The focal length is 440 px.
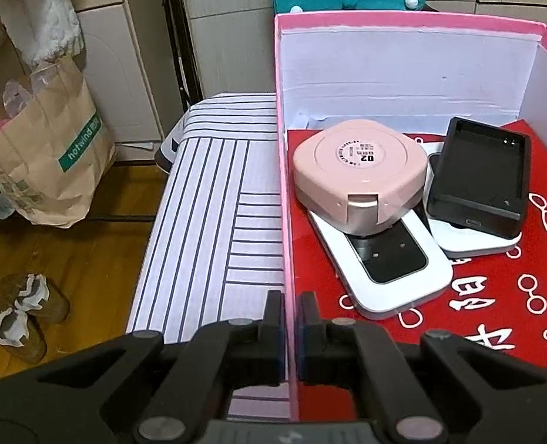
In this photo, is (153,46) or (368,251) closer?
(368,251)

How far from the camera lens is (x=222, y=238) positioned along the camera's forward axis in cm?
28.2

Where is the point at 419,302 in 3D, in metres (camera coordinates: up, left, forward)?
(-0.044, -0.078, 0.224)

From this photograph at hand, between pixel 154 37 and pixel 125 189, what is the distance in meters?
0.455

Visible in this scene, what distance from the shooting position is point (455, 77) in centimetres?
29.0

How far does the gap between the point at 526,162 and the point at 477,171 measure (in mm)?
37

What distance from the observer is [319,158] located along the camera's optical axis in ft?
0.839

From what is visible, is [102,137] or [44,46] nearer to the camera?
[44,46]

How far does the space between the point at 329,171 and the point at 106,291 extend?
941mm

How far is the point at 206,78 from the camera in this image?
1.020 metres

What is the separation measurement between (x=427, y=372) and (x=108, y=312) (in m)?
1.036

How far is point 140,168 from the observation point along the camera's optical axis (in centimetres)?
130.7

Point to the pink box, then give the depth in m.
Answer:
[412,20], 0.262 m

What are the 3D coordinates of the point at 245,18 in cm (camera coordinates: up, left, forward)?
(45.6, 6.5, 90.9)

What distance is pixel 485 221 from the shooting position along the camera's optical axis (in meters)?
0.232

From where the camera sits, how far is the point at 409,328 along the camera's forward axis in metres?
0.218

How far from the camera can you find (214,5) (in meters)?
0.878

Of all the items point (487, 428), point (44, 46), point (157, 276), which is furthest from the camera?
point (44, 46)
